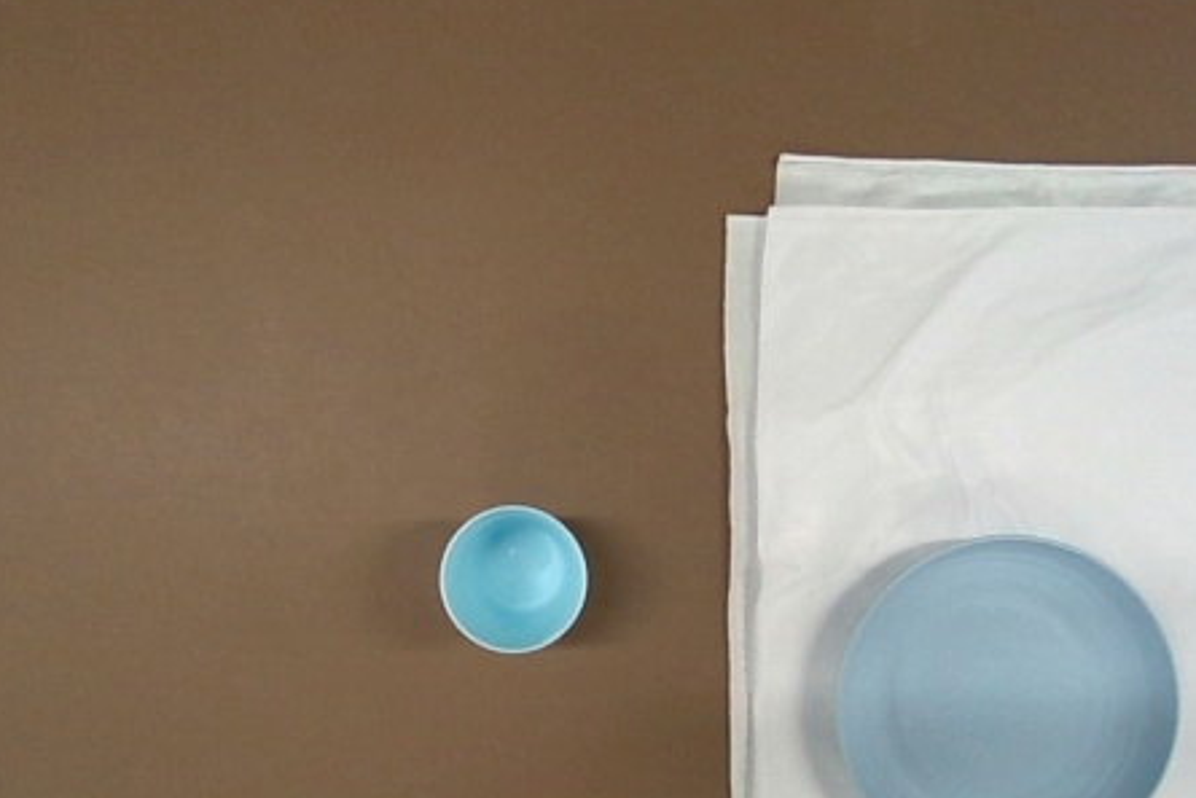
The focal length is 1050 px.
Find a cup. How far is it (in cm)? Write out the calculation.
Location: (514, 579)
Edges: (439, 580), (587, 580)
Size in the image = 587 - 439 = 148 px
Physical size ≈ 8.0 cm
Depth = focal length * physical size / size in the image = 1050 * 8.0 / 148 = 56.8 cm
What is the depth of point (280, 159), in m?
0.618
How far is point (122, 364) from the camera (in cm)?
62.3
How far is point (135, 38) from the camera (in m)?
0.618
